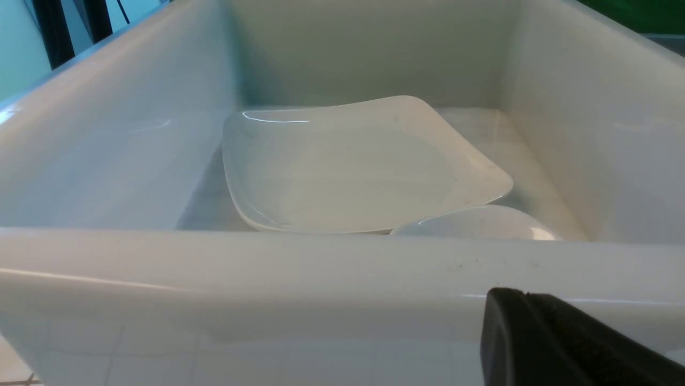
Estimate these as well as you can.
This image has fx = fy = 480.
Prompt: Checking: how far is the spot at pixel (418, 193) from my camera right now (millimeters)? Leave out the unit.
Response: 427

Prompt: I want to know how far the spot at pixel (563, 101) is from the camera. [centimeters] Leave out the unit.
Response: 44.4

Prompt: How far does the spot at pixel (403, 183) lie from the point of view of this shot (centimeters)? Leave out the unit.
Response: 44.0

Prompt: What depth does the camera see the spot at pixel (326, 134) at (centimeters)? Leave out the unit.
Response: 51.7

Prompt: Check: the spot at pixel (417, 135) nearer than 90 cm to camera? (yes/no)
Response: yes

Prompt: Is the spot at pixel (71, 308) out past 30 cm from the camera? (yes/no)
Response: no

